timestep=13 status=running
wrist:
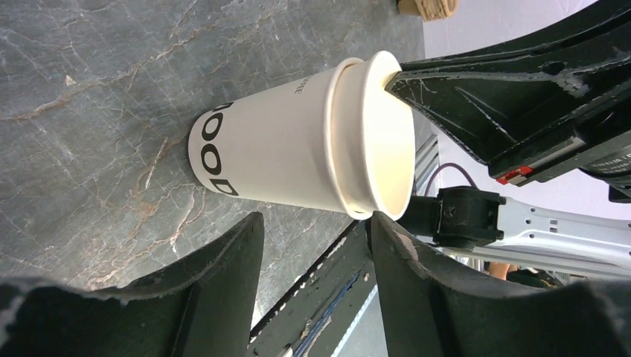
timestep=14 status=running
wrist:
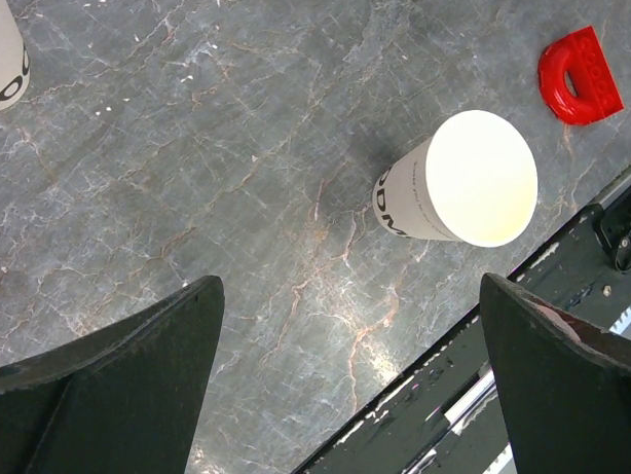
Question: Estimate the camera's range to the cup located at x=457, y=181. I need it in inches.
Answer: The camera sees the cup located at x=457, y=181 at a depth of 11.0 inches.

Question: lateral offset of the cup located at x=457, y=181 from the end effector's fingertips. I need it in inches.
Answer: Seen from the wrist camera, the cup located at x=457, y=181 is offset from the fingertips by 2.6 inches right.

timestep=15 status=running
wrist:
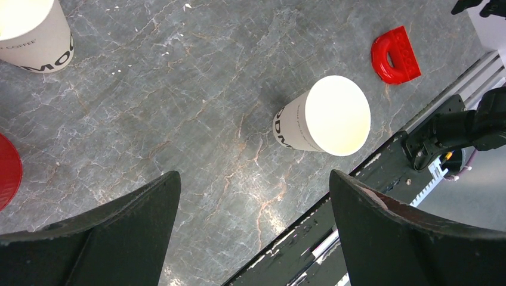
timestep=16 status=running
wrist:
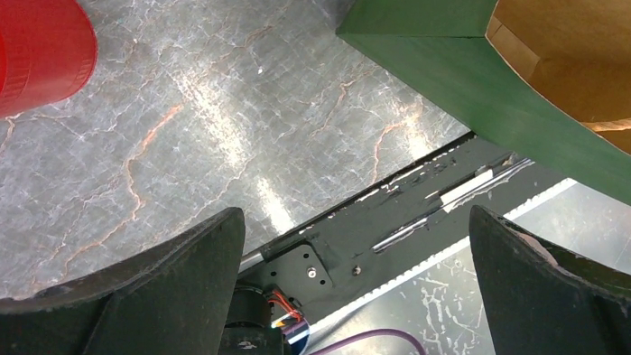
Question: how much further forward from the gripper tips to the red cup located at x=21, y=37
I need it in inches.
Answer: The forward offset of the red cup located at x=21, y=37 from the gripper's fingertips along the tool axis is 4.7 inches.

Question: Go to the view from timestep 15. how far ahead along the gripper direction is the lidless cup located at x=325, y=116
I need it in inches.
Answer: Depth-wise, along the approach, the lidless cup located at x=325, y=116 lies in front of the fingers by 4.6 inches.

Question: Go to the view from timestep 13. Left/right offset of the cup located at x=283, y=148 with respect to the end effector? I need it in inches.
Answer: The side-to-side move that centers the gripper on the cup located at x=283, y=148 is 0.6 inches left.

